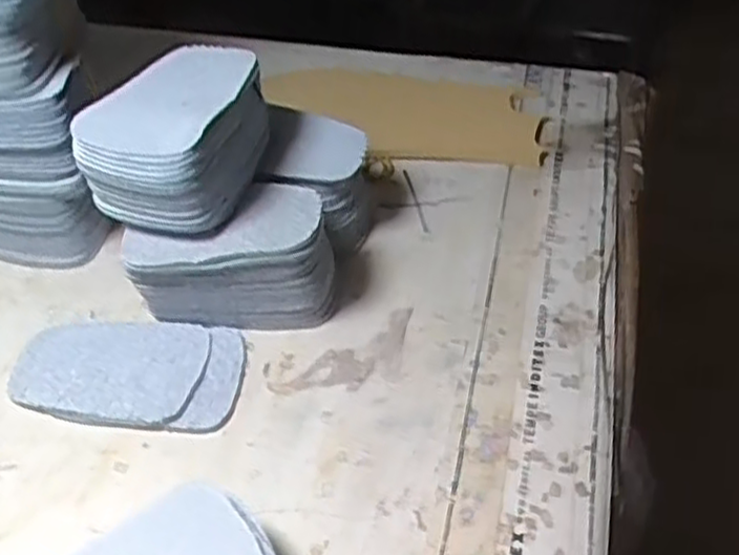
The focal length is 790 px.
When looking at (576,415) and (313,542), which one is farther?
(576,415)

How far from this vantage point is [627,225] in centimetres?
47.1

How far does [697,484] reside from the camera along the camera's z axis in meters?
1.28

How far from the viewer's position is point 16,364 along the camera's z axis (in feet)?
1.38

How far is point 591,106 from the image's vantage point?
573 mm

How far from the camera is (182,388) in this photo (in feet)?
1.30

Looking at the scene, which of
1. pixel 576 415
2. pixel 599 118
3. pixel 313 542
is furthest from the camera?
pixel 599 118

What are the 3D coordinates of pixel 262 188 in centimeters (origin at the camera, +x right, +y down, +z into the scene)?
(-5.8, -4.8, 43.0)

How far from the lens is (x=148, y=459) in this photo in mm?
379

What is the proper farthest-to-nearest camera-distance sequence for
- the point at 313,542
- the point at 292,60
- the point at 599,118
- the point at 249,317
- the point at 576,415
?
the point at 292,60 > the point at 599,118 > the point at 249,317 > the point at 576,415 > the point at 313,542

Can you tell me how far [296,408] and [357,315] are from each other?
70 millimetres

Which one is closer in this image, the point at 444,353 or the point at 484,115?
the point at 444,353

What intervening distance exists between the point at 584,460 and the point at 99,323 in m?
0.27

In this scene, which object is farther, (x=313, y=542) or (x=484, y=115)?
(x=484, y=115)

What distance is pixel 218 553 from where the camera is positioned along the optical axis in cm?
29.7

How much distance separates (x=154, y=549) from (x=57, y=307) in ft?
0.67

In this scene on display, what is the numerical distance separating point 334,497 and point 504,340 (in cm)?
12.7

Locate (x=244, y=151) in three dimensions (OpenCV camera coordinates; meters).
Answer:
(-0.066, -0.067, 0.419)

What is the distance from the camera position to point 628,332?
414 millimetres

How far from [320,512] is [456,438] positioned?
7.4cm

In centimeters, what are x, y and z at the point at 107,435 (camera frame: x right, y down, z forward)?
(-12.8, 7.7, 38.7)

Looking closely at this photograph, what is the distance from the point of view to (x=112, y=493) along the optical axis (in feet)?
1.20

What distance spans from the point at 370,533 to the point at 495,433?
0.255 ft
